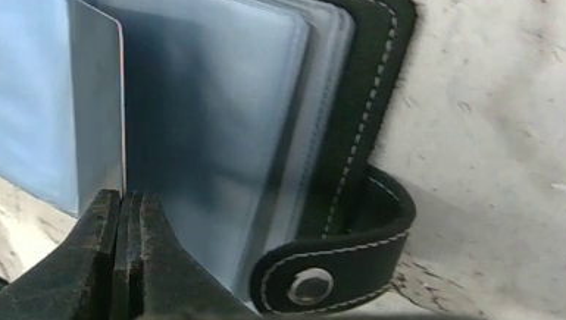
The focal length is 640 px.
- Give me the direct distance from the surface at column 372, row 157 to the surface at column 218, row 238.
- As the crow flies, the surface at column 372, row 157 to the surface at column 218, row 238 is 47mm.
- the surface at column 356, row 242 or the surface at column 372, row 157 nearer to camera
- Comparing the surface at column 356, row 242 with the surface at column 372, row 157, the nearer to the camera is the surface at column 356, row 242.
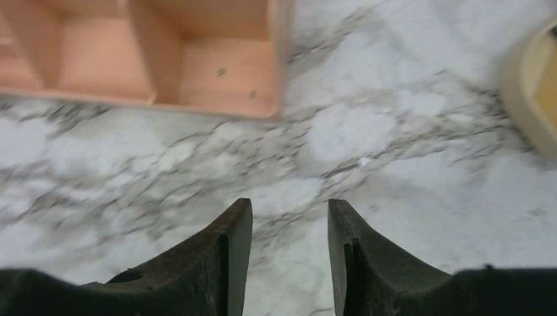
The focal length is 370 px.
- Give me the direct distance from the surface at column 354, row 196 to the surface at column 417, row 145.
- As the crow flies, the surface at column 354, row 196 to the surface at column 417, row 145 is 62mm.
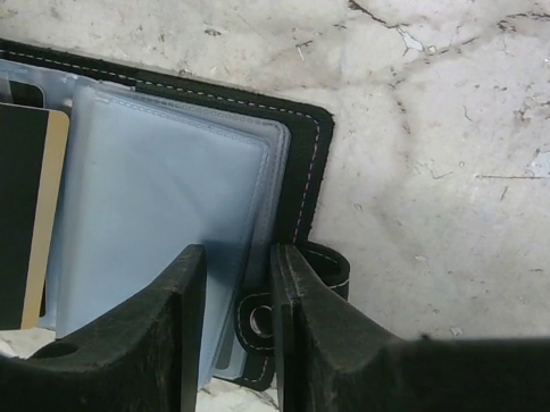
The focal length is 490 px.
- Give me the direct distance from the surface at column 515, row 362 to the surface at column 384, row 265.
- As the crow flies, the surface at column 515, row 362 to the surface at column 384, row 265 is 122mm.
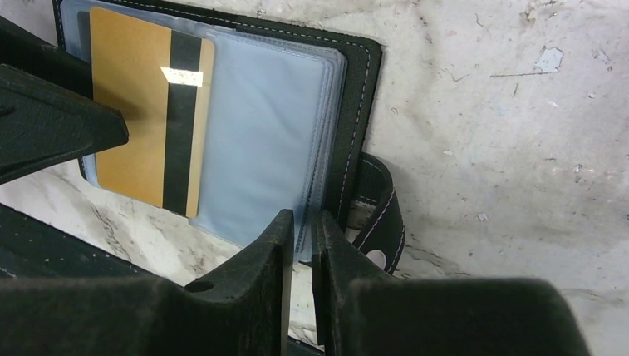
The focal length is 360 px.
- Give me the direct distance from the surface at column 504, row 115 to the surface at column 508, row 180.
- As the crow flies, the surface at column 504, row 115 to the surface at column 508, row 180 is 24mm.
